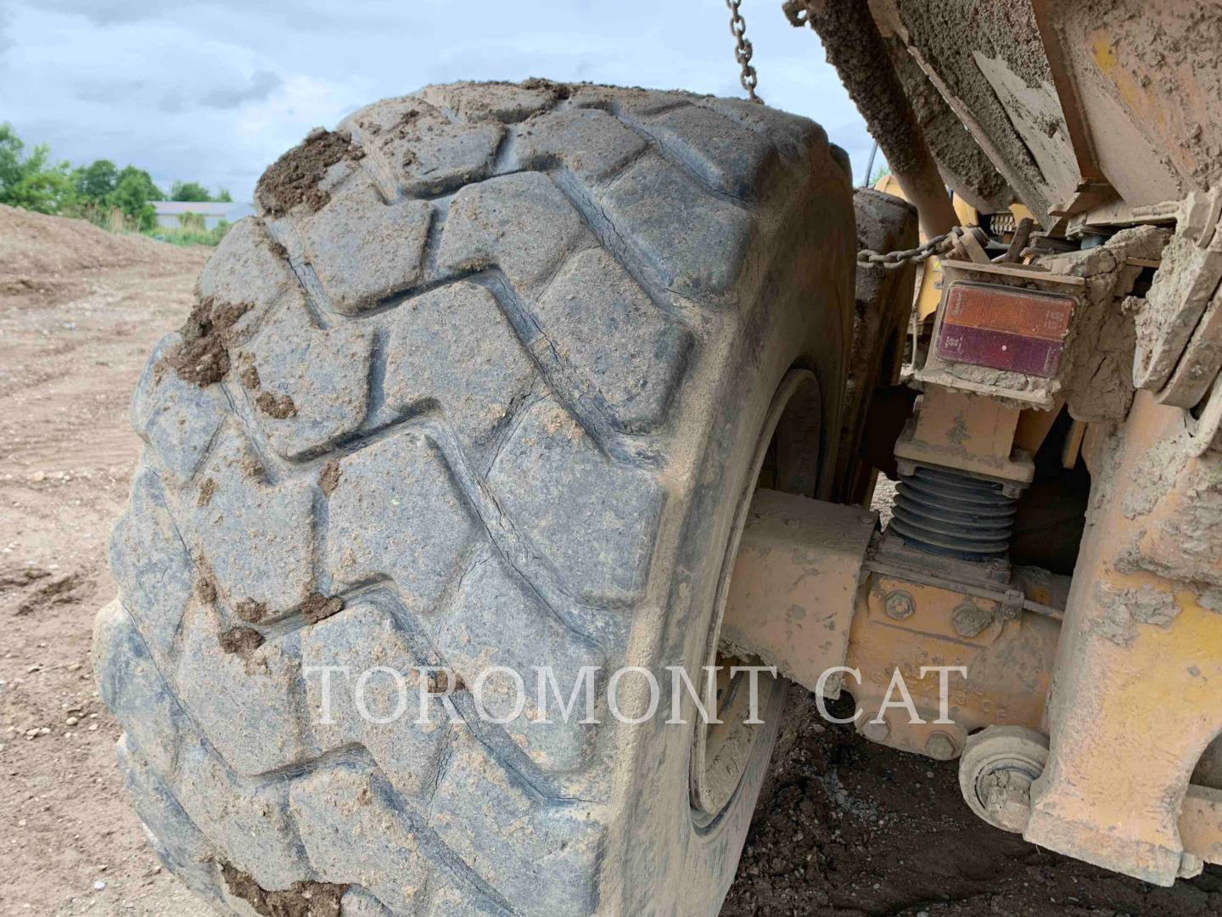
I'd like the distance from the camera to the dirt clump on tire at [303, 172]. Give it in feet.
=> 5.7 feet
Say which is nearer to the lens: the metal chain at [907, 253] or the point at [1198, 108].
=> the point at [1198, 108]
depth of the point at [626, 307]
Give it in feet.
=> 4.9 feet
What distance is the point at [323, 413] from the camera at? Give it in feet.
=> 5.1 feet
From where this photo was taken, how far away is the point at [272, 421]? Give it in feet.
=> 5.1 feet
